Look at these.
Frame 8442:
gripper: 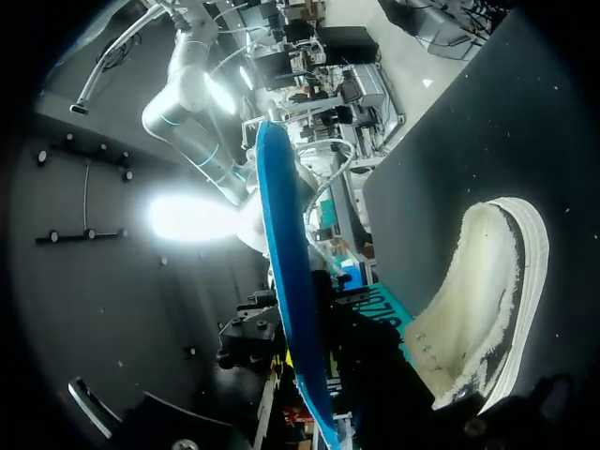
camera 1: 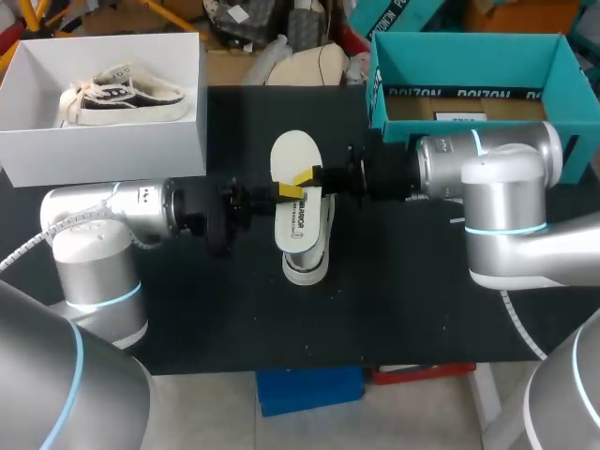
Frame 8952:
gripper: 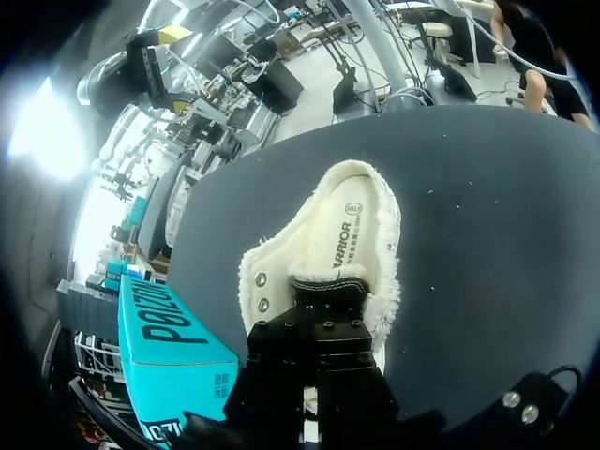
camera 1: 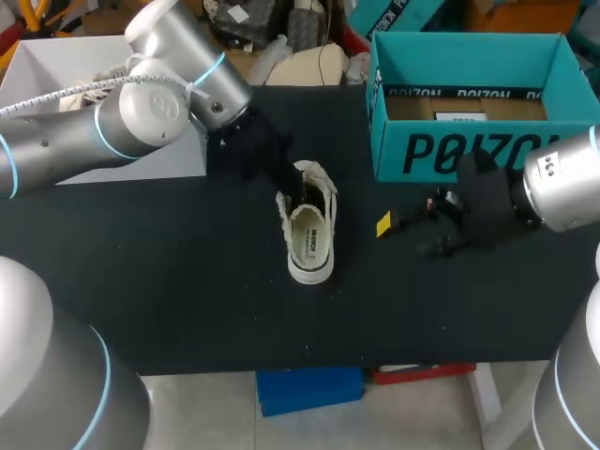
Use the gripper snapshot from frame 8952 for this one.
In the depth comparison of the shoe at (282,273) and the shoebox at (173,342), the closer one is the shoe.
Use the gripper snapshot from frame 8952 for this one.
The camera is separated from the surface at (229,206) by 36.3 centimetres.
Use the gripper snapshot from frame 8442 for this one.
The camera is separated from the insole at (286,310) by 6.8 centimetres.
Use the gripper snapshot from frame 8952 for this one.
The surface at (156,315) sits 23.9 centimetres from the camera.
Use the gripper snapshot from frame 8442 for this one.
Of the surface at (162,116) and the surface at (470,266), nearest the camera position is the surface at (470,266).
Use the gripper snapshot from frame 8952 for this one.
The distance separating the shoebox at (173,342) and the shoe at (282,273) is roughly 21.2 centimetres.
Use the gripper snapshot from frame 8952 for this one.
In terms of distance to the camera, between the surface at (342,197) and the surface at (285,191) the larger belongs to the surface at (285,191).
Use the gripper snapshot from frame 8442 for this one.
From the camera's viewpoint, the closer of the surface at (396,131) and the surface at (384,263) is the surface at (384,263).
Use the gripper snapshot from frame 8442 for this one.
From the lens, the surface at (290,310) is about 6.8 centimetres away.
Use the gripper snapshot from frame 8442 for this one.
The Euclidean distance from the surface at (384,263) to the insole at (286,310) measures 56.3 centimetres.
